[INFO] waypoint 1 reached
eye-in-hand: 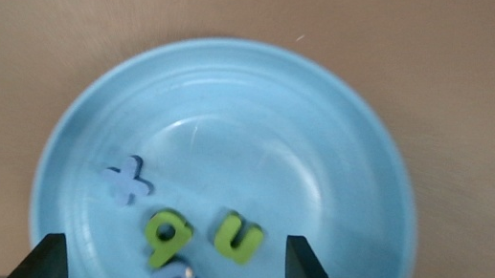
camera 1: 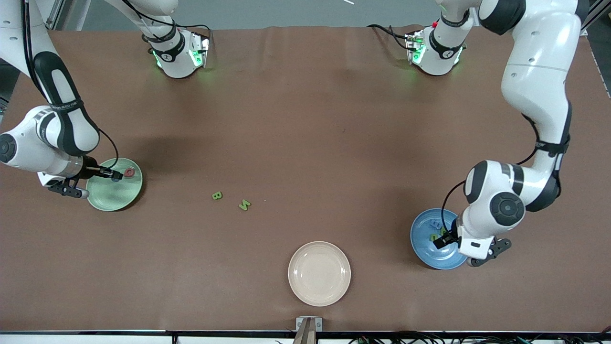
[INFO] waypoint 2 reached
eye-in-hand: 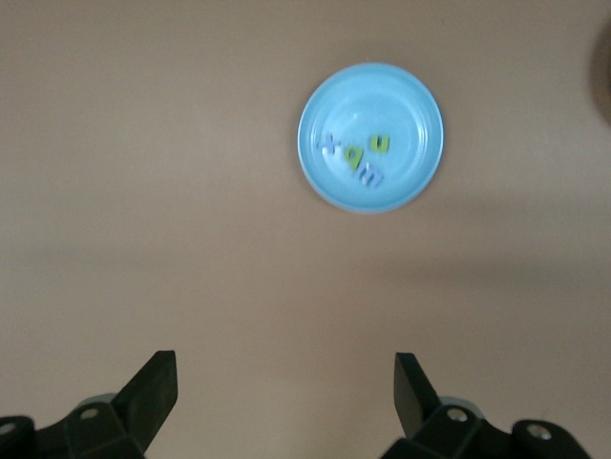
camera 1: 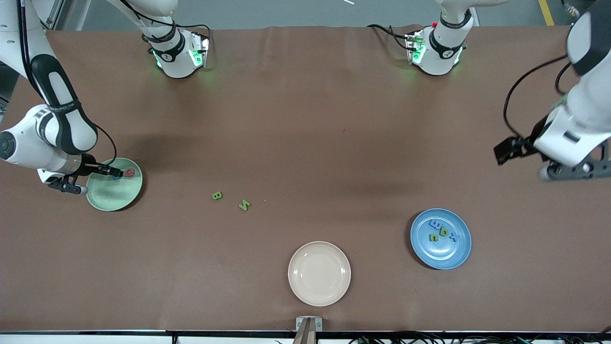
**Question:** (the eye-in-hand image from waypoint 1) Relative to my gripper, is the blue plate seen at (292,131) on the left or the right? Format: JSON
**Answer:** {"estimate": "right"}

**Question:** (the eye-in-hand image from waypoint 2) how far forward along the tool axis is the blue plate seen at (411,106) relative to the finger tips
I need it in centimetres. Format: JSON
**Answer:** {"estimate_cm": 36.4}

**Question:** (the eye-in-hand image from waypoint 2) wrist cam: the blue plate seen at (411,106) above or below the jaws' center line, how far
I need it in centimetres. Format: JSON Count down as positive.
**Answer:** {"down_cm": -20.6}

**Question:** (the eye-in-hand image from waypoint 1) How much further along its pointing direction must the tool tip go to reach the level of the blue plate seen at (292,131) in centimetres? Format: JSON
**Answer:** {"estimate_cm": 4.3}

